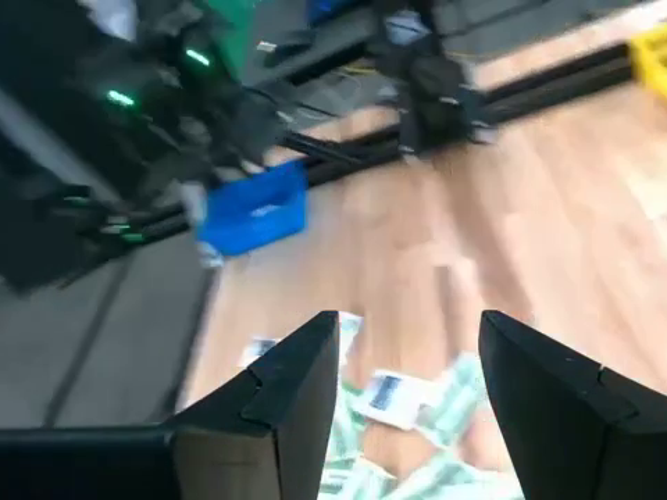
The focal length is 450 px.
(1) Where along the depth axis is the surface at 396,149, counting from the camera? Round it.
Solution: approx. 66 cm
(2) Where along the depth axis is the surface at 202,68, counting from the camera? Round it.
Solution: approx. 46 cm
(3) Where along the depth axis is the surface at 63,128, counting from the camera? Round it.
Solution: approx. 268 cm
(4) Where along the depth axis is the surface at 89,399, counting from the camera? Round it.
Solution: approx. 211 cm
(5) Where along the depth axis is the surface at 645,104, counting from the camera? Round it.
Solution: approx. 52 cm
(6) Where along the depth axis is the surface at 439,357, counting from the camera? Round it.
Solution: approx. 43 cm
